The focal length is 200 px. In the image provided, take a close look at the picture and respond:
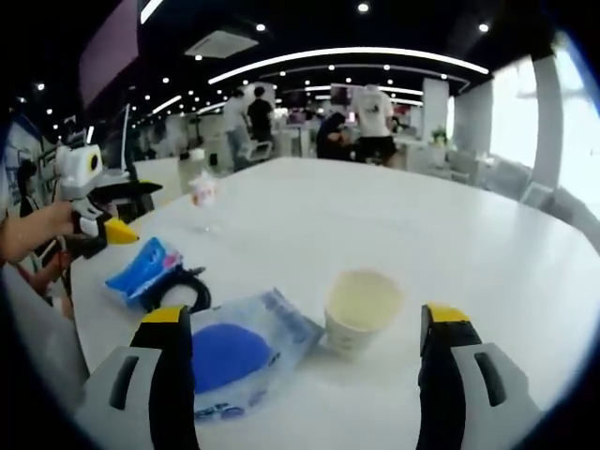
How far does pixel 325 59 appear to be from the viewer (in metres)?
3.612

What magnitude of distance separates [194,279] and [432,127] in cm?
555.9

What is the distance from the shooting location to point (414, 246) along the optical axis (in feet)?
1.108

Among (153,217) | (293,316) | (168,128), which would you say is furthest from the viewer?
(168,128)

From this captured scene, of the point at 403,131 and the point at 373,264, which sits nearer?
the point at 373,264

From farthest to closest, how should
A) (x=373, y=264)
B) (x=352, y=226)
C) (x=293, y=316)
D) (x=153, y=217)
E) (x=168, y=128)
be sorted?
(x=168, y=128) → (x=153, y=217) → (x=352, y=226) → (x=373, y=264) → (x=293, y=316)

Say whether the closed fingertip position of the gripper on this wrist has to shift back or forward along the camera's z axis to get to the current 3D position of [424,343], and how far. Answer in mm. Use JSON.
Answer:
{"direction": "back", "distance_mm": 58}

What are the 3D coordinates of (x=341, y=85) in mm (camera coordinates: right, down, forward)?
(599, -2155, 2591)

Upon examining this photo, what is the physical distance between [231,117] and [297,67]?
8.247 ft

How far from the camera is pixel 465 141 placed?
3.236 meters

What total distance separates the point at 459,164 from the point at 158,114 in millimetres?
6033

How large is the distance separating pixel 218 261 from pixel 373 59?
5199 millimetres

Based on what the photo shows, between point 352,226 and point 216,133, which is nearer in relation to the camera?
point 352,226

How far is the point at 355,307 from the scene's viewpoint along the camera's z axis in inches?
5.76

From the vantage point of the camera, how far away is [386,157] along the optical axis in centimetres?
235.9

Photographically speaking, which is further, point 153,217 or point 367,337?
point 153,217

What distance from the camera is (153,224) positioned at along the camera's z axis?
43.7 cm

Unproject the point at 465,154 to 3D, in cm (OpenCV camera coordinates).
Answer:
(216.0, -89.9, 189.6)

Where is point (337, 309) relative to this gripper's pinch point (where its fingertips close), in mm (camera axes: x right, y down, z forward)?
(16, 14, 17)

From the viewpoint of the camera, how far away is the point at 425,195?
576mm

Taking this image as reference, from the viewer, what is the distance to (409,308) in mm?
216

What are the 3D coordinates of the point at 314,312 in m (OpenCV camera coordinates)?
(0.013, 0.112, 0.226)

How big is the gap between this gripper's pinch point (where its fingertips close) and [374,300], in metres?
0.054

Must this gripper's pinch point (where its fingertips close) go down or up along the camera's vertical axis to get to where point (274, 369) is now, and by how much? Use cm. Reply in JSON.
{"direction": "down", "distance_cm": 8.6}

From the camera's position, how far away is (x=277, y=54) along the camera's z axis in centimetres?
308.7

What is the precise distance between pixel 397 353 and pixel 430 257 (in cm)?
20.5

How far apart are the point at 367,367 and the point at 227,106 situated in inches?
153.01
